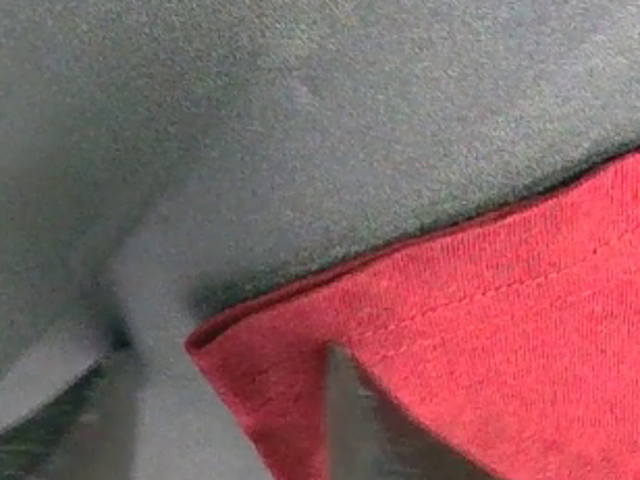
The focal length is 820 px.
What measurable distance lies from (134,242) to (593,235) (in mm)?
76

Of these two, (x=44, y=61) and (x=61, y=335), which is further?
(x=61, y=335)

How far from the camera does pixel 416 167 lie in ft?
0.434

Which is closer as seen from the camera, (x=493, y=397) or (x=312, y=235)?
(x=312, y=235)

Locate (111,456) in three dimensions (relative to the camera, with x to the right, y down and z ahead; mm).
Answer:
(-30, 31, 116)

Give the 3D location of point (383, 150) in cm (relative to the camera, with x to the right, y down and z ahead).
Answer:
(1.0, -1.4, 13.0)

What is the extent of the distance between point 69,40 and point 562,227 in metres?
0.083

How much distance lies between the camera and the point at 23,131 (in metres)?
0.123

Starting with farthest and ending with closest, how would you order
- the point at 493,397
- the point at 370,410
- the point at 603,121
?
the point at 493,397
the point at 603,121
the point at 370,410

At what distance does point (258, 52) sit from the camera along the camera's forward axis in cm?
12.0

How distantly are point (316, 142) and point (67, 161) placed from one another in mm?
39

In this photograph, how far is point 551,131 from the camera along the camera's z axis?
13.1 cm

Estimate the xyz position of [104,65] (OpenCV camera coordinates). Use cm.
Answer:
(-3.2, -2.6, 11.9)

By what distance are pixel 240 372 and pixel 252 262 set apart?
2.2cm

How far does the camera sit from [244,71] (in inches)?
4.78

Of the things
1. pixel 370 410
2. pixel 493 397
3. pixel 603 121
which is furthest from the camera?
pixel 493 397

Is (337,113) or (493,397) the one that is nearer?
(337,113)

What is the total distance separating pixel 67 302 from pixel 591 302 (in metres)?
0.092

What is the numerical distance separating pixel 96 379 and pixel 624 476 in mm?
113

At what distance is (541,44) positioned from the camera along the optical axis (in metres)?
0.124

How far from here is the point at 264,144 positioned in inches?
5.02

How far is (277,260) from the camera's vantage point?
13.8 centimetres

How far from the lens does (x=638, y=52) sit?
126 millimetres
